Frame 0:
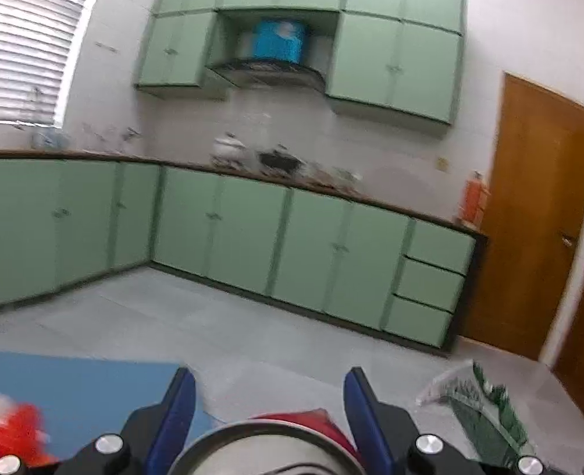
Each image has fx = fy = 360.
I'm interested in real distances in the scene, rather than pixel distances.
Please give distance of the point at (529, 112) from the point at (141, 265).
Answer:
Estimated: 3.13 meters.
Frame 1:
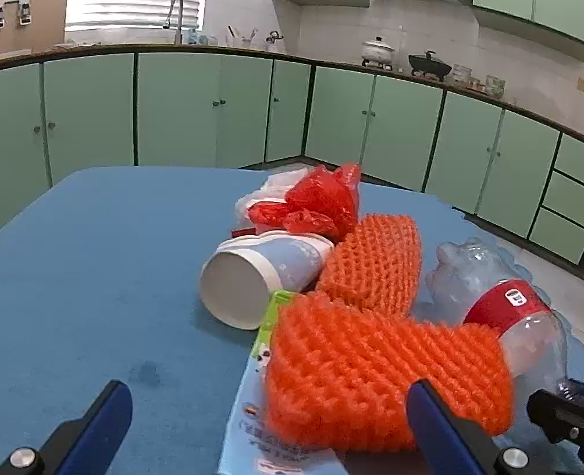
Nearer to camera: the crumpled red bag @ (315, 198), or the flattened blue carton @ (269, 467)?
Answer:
It's the flattened blue carton.
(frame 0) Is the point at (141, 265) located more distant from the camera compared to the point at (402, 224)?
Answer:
yes
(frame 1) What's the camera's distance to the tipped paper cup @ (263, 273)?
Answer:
Looks like 0.20 meters.
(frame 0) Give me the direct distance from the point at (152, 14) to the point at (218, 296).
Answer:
Somewhere around 2.41 meters.
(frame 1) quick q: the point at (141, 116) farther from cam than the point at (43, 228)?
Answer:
yes
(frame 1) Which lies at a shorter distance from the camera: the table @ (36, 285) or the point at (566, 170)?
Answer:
Looks like the table @ (36, 285).
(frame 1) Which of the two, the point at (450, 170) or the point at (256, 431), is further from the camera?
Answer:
The point at (450, 170).
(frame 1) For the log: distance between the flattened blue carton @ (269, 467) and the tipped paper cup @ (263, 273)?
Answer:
I get 0.11 meters.
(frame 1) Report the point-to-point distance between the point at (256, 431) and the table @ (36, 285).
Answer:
Approximately 0.22 meters.
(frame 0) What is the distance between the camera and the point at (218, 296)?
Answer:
Around 2.22 meters.
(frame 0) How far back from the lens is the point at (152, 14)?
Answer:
The camera is 2.44 meters from the point at (152, 14).
